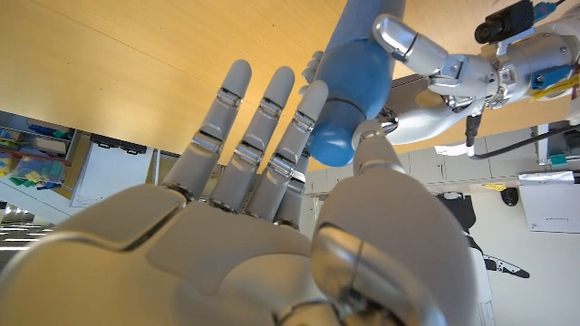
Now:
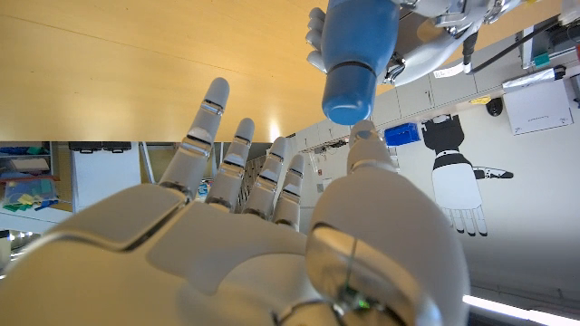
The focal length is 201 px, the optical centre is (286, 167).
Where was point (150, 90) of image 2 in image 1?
[169, 102]
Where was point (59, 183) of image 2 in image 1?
[69, 169]
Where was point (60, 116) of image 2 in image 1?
[82, 106]
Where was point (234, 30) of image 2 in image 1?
[254, 66]
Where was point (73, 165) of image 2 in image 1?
[88, 155]
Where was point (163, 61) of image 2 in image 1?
[185, 79]
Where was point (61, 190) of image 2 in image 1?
[67, 176]
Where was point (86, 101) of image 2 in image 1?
[109, 99]
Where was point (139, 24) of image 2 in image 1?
[169, 43]
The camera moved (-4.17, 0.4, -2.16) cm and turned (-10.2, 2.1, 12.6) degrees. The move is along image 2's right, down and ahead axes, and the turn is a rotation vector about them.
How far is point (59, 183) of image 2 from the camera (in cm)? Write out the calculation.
Same point in image 1: (69, 169)
Lens distortion: small
Without the rotation = (69, 169) rotated by (10.2, -2.1, -12.6) degrees = (56, 183)
Disparity in x = 56 - 59 = -3 px, too small to triangulate
Depth ≈ 465.2 cm
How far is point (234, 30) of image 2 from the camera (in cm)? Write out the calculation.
Same point in image 1: (254, 66)
Lens distortion: small, but non-square pixels can throw off triangulation
Depth ≈ 57.0 cm
